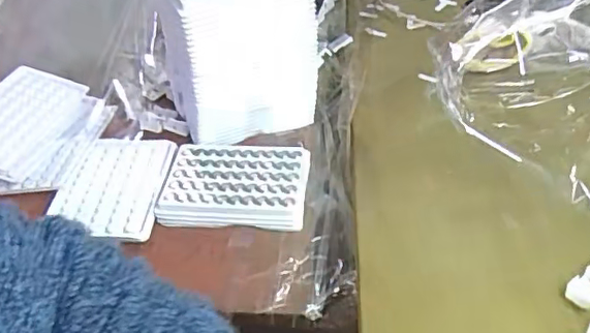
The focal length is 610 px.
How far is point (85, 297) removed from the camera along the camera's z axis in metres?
0.314

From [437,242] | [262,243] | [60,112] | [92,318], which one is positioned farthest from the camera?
[60,112]

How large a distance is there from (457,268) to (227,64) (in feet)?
0.877

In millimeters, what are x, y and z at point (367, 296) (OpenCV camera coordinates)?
(51, 91, 425)

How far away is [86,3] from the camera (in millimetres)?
756

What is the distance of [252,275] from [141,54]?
0.341 metres

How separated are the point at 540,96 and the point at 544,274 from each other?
0.212m

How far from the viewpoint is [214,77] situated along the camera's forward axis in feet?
1.811

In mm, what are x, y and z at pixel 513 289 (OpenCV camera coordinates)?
(151, 85, 420)

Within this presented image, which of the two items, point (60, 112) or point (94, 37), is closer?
point (60, 112)

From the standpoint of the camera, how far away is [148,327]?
1.000ft

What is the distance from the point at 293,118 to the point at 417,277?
254 mm

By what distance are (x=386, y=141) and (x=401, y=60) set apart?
14.4 centimetres

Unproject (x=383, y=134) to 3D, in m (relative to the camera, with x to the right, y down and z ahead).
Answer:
(0.080, -0.028, 0.547)

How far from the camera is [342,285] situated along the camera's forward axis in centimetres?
47.6

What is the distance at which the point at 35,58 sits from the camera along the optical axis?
2.357ft

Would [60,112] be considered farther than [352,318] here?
Yes

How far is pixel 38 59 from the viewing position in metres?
0.717

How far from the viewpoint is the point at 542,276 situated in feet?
1.387

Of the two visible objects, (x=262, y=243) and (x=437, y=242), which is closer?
(x=437, y=242)

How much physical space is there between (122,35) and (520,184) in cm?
46.9

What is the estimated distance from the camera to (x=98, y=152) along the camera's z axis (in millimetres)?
600

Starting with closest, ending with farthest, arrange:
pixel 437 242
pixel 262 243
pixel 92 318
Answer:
pixel 92 318, pixel 437 242, pixel 262 243
